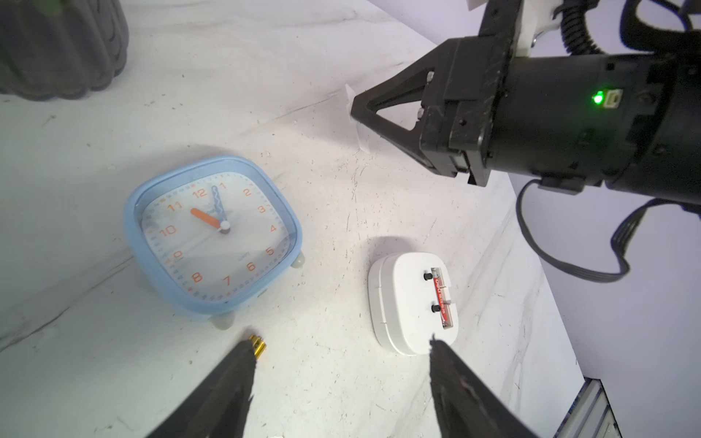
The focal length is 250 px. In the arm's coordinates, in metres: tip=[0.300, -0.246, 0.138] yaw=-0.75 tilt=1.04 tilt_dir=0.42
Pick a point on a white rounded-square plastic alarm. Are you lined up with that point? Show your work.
White rounded-square plastic alarm: pixel (406, 303)
Where the gripper would land if it went straight down: (257, 348)
Offset right in the image ≈ 0.121 m
Offset up in the image ≈ 0.034 m
Image right, in the arm's axes = (cos(yaw), sin(yaw)) = (cos(-0.75), sin(-0.75)) = (0.732, -0.682)
Image up, in the arm's axes = (-sin(yaw), cos(yaw)) = (0.682, 0.732)
Move = offset right * image right + offset up * image up = 0.121 * (0.732, -0.682) + 0.034 * (0.682, 0.732) = (0.112, -0.058) m
Goal = tip + move = (0.300, -0.246) + (0.112, -0.058) = (0.412, -0.304) m
Length of the move = sqrt(0.112^2 + (-0.058)^2) = 0.126 m
Lined up (within 0.02 m)? 0.126 >= 0.02, so no
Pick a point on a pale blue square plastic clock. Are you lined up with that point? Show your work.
Pale blue square plastic clock: pixel (214, 237)
Where the gripper would land if it went straight down: (257, 348)
Offset right in the image ≈ -0.047 m
Offset up in the image ≈ 0.061 m
Image right, in the arm's axes = (cos(yaw), sin(yaw)) = (cos(-0.75), sin(-0.75)) = (0.732, -0.682)
Image up, in the arm's axes = (-sin(yaw), cos(yaw)) = (0.682, 0.732)
Move = offset right * image right + offset up * image up = -0.047 * (0.732, -0.682) + 0.061 * (0.682, 0.732) = (0.007, 0.077) m
Goal = tip + move = (0.300, -0.246) + (0.007, 0.077) = (0.307, -0.169) m
Length of the move = sqrt(0.007^2 + 0.077^2) = 0.077 m
Lined up (within 0.02 m)? 0.077 >= 0.02, so no
